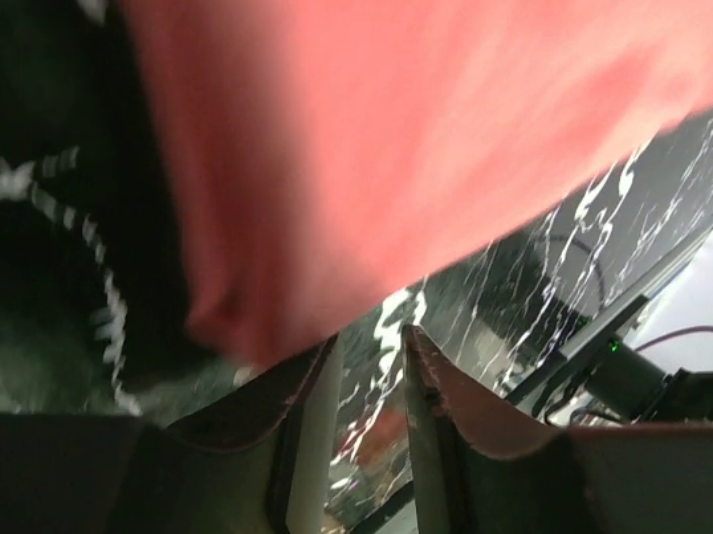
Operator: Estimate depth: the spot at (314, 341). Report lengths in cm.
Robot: 12.9 centimetres
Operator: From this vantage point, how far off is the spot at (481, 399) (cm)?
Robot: 9.0 centimetres
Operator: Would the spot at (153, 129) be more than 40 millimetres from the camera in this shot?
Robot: Yes
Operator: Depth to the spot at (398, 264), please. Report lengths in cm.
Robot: 15.2 centimetres
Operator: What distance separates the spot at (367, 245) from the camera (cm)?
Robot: 13.4 centimetres
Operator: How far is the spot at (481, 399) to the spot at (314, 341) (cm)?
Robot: 5.1 centimetres
